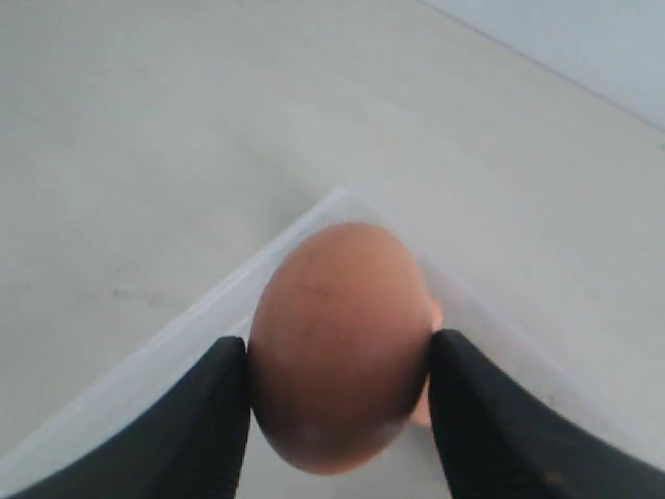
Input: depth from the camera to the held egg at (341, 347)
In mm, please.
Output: about 97 millimeters
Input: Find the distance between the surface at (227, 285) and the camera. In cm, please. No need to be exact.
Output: about 35 centimeters
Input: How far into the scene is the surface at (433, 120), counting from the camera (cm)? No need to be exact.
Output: about 40 centimeters
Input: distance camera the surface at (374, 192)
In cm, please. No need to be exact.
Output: about 37 centimeters
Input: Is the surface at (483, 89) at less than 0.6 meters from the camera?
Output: yes
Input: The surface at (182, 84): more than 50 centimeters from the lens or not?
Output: no
